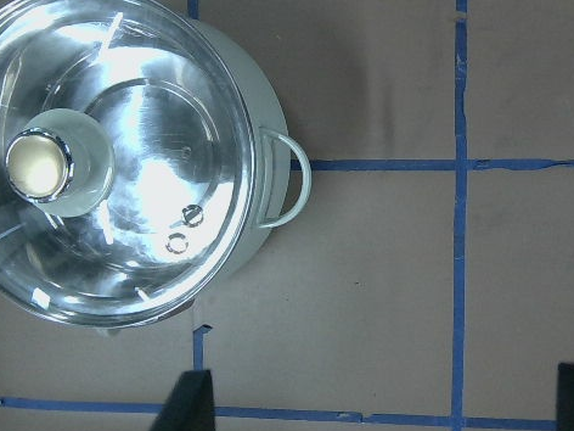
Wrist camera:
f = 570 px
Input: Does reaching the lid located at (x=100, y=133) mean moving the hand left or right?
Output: Left.
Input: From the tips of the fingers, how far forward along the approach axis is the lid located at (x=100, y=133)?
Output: Approx. 221mm.
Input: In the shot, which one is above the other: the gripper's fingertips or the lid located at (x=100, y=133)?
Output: The lid located at (x=100, y=133).
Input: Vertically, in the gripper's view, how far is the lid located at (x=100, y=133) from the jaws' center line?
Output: Up: 61mm.
